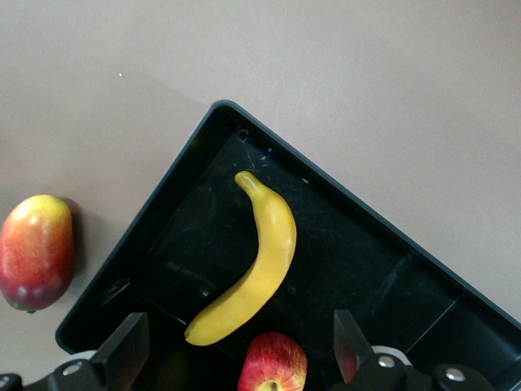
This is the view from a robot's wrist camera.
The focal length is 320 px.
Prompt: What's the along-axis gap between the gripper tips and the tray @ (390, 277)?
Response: The tray @ (390, 277): 6.7 in.

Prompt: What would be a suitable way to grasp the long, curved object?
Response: Gently, around its middle.

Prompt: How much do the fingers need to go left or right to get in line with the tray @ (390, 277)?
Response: Looks like 5.8 in right.

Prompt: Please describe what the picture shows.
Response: A yellow banana and a red apple are in a black tray on a beige surface, with a red and yellow mango-like fruit to the left and two dark gripper fingers at the bottom edge.

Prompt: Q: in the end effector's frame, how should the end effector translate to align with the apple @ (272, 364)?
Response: I'd say 0.7 in right and 4.1 in down.

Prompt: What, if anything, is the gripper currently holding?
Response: The gripper is open and is not holding anything.

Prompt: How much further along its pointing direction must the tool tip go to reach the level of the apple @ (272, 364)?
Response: Roughly 4.8 in.

